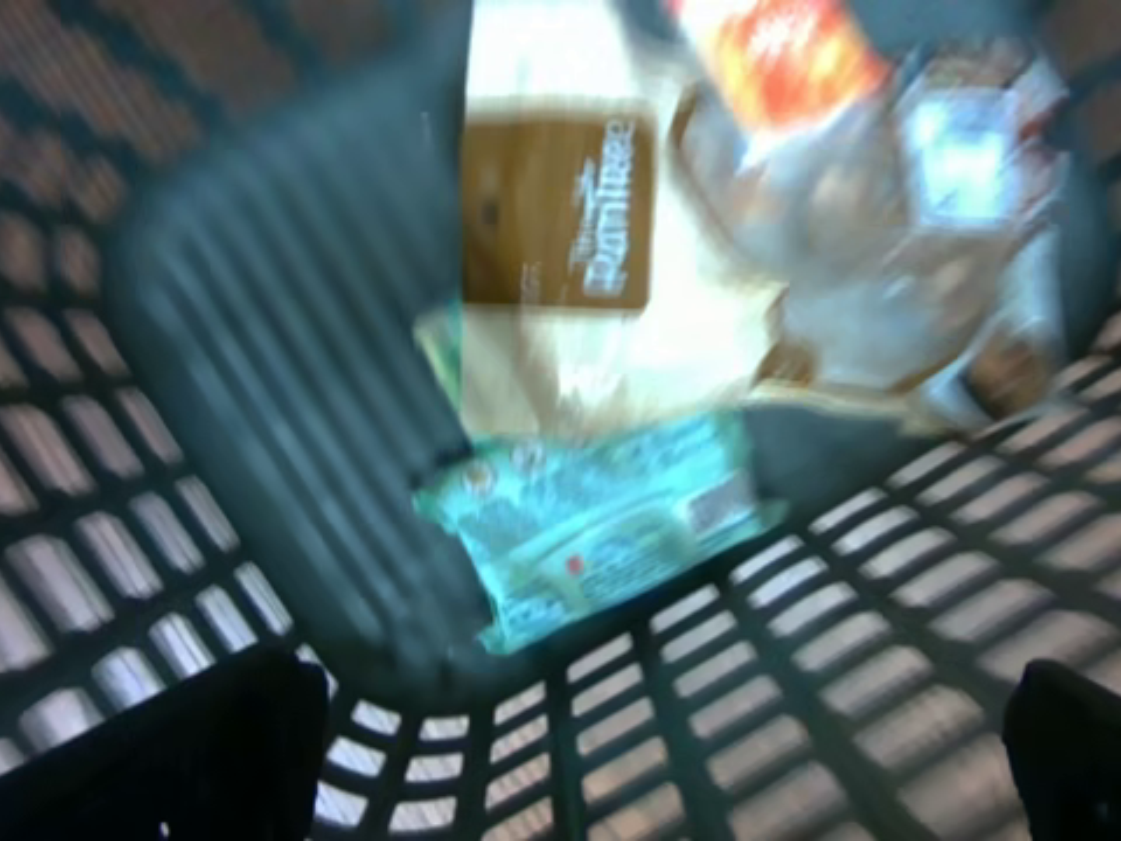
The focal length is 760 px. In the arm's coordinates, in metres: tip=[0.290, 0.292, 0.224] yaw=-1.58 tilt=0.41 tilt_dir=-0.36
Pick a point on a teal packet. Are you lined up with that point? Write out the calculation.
Teal packet: pixel (582, 522)
Where the gripper would land: (584, 478)
Offset right in the image ≈ -0.001 m
Offset up in the image ≈ -0.016 m
Image right, in the arm's axes = (cos(yaw), sin(yaw)) = (cos(-1.58), sin(-1.58)) = (-0.009, -1.000)
Image up, in the arm's axes = (-sin(yaw), cos(yaw)) = (1.000, -0.009)
Move = offset right · image right + offset up · image up = -0.001 · (-0.009, -1.000) + (-0.016) · (1.000, -0.009) = (-0.016, 0.001) m
Goal = tip + move = (0.290, 0.292) + (-0.016, 0.001) = (0.274, 0.293) m
Length of the move = √((-0.016)² + 0.001²) = 0.016 m
Lined up (within 0.02 m)? 0.016 < 0.02, so yes
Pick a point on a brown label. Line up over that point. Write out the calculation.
Brown label: pixel (556, 171)
Where the gripper would land: (584, 478)
Offset right in the image ≈ -0.011 m
Offset up in the image ≈ 0.104 m
Image right, in the arm's axes = (cos(yaw), sin(yaw)) = (cos(-1.58), sin(-1.58)) = (-0.009, -1.000)
Image up, in the arm's axes = (-sin(yaw), cos(yaw)) = (1.000, -0.009)
Move = offset right · image right + offset up · image up = -0.011 · (-0.009, -1.000) + 0.104 · (1.000, -0.009) = (0.104, 0.010) m
Goal = tip + move = (0.290, 0.292) + (0.104, 0.010) = (0.394, 0.302) m
Length of the move = √(0.104² + 0.010²) = 0.104 m
Lined up before moving (within 0.02 m)? 0.104 ≥ 0.02, so no
